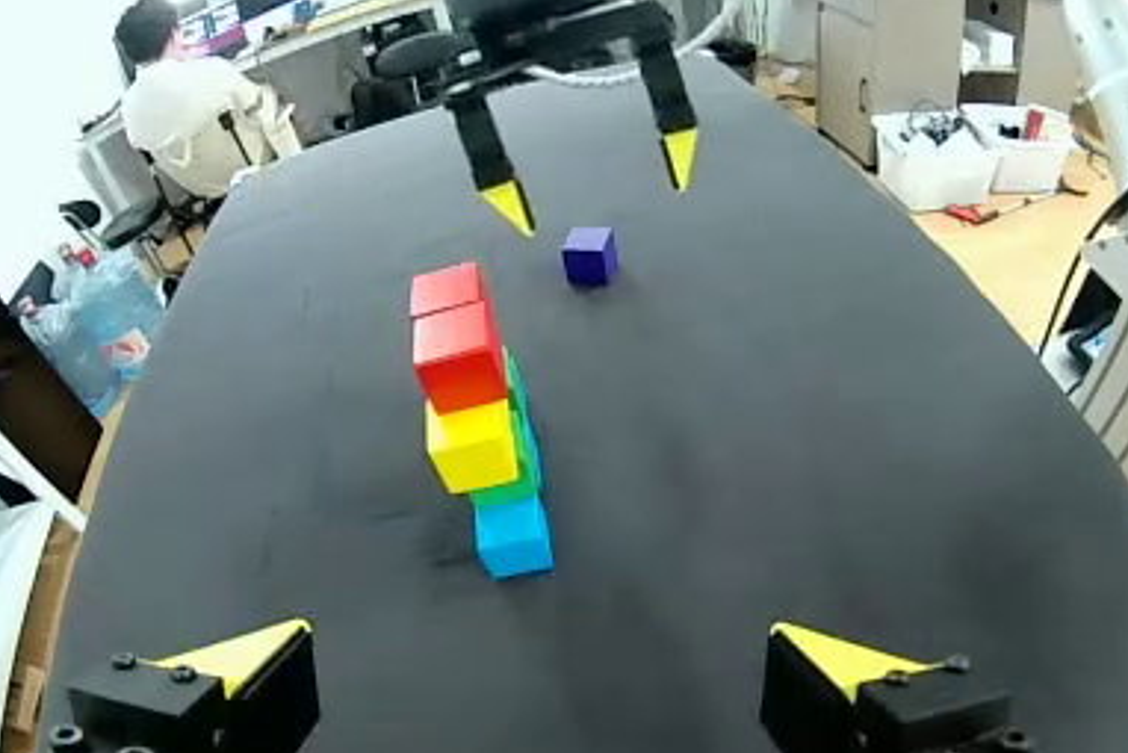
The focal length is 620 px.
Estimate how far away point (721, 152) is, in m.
0.54
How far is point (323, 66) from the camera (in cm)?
239.1
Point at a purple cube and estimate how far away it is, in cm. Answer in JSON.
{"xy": [589, 252], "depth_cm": 41.6}
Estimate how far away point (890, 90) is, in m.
1.62
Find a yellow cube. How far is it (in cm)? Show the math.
Location: (470, 444)
Endpoints: (430, 450), (515, 443)
Size in pixels = √((515 - 430)² + (450 - 443)²) = 85 px
True size ≈ 3.4 cm
Distance from the camera = focal length · true size / size in pixels = 620 · 3.4 / 85 = 24.8 cm
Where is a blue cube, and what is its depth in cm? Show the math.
Location: (512, 527)
Endpoints: (476, 544), (549, 532)
Size in pixels = √((549 - 476)² + (544 - 532)²) = 74 px
True size ≈ 3.4 cm
Distance from the camera = focal length · true size / size in pixels = 620 · 3.4 / 74 = 28.5 cm
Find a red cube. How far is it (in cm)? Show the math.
Location: (459, 346)
Endpoints: (446, 312), (472, 406)
Size in pixels = √((472 - 446)² + (406 - 312)²) = 98 px
True size ≈ 3.9 cm
Distance from the camera = focal length · true size / size in pixels = 620 · 3.9 / 98 = 24.7 cm
